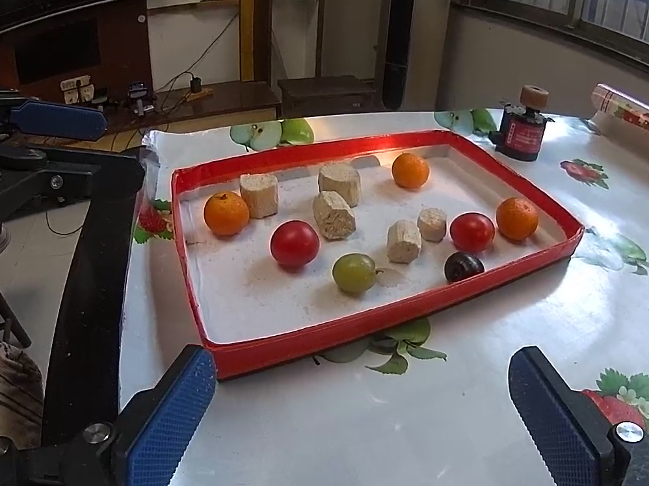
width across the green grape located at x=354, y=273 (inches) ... 1.1
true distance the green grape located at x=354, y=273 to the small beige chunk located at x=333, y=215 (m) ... 0.061
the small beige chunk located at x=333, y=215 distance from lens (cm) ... 29.3
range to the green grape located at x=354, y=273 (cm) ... 24.9
